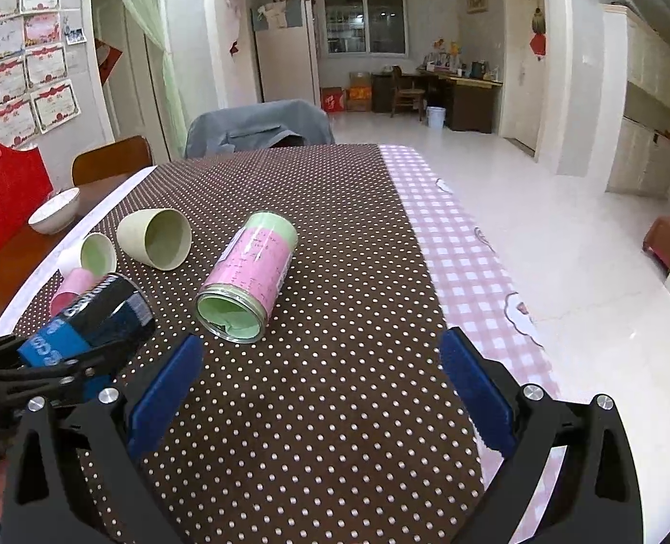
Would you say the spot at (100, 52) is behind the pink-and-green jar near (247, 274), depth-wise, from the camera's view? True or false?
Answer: true
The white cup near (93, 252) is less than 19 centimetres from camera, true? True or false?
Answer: false
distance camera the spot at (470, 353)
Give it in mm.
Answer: 92
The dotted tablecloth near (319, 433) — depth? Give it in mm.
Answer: 201
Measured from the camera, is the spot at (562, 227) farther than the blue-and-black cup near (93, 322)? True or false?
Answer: true
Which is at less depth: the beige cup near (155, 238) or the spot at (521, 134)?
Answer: beige cup near (155, 238)
